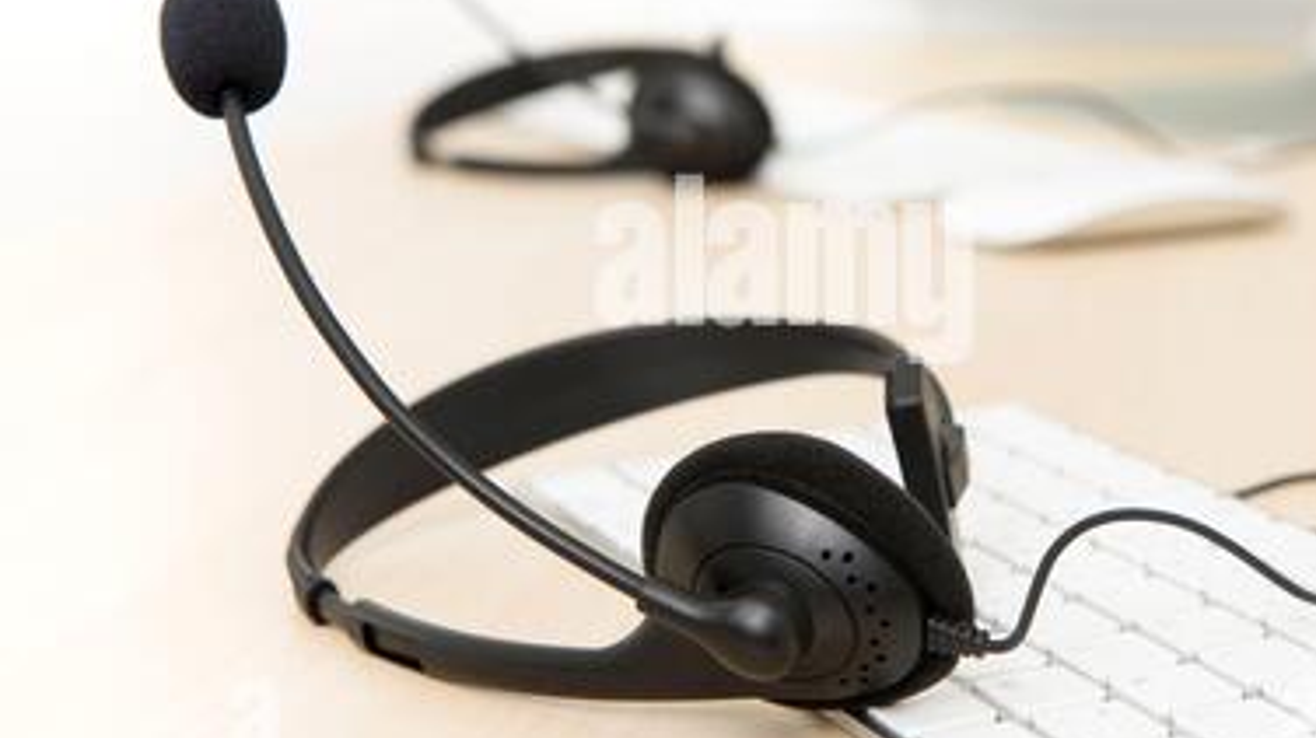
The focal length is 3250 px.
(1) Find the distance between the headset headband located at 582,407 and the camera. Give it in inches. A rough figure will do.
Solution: 28
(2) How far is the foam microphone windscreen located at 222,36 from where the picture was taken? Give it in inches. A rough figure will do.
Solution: 23
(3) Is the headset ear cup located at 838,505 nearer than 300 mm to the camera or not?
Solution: no
